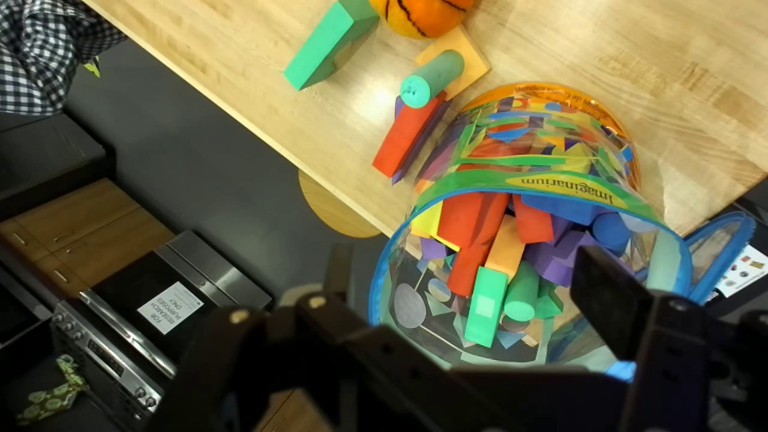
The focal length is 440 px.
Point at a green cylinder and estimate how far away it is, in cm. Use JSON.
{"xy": [425, 83], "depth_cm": 48.8}
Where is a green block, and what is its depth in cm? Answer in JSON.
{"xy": [489, 290], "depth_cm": 55.9}
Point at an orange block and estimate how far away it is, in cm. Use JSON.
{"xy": [411, 119], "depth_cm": 59.8}
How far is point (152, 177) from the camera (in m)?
2.755
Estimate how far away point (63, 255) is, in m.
2.337
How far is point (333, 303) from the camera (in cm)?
11.6
